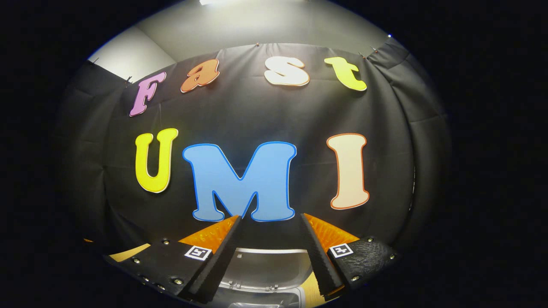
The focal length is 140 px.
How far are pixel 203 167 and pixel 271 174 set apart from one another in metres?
0.207

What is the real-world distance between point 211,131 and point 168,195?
0.998 feet

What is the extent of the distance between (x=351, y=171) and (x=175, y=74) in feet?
3.161

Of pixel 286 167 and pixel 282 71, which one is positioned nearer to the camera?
pixel 286 167

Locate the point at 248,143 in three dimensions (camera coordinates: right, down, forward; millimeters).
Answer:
(-68, -47, 395)

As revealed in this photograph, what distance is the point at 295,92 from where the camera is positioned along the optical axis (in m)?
0.433

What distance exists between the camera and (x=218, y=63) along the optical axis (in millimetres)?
454

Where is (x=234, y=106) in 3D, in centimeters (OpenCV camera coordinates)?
(-12.4, -19.0, 41.5)

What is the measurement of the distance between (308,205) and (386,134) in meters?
0.466

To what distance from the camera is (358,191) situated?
38.5 cm

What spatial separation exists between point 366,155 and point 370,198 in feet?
0.589

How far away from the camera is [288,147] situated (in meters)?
0.396

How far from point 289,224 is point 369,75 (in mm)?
897

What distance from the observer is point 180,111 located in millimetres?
412

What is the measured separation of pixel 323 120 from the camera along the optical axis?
0.418m

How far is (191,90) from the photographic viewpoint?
1.409 ft

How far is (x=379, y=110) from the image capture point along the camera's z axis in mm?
437

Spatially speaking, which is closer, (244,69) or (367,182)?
(367,182)

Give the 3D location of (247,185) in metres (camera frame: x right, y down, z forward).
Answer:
(-0.068, 0.090, 0.374)

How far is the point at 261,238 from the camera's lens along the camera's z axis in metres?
0.357
